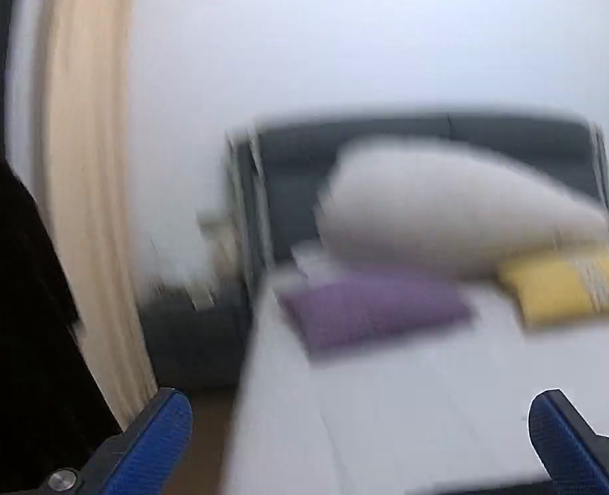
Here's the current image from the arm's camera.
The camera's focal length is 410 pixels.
Which of the point at [546, 234] and the point at [555, 14] is the camera farther from?
the point at [555, 14]
Can you tell how far the point at [312, 315] is from the camera (feet)?
3.5 ft
How far away from the viewer does the point at [404, 226] sit (feet)?
4.6 ft
Which is the more faraway one, the point at [604, 272] or the point at [552, 80]?
the point at [552, 80]
